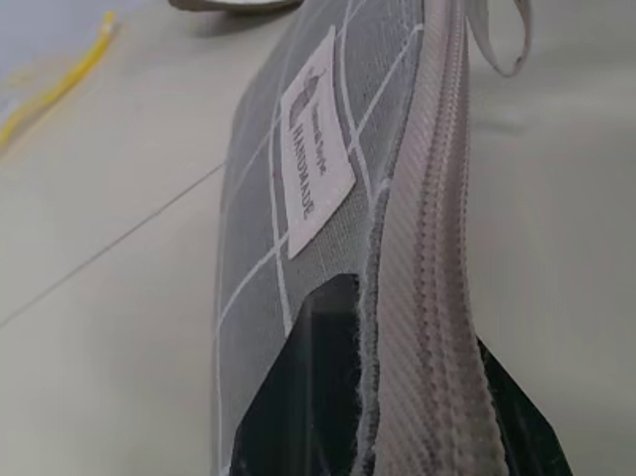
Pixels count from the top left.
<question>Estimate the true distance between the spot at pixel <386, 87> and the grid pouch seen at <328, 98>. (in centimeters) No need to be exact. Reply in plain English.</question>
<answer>Around 3 cm.</answer>
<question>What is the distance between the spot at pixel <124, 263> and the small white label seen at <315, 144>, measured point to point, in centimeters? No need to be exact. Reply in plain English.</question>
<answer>roughly 17 cm</answer>
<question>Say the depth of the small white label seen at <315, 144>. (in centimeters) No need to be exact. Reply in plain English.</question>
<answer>13 cm.</answer>
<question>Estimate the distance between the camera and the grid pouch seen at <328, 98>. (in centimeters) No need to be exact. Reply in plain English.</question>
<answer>Its depth is about 13 cm.</answer>
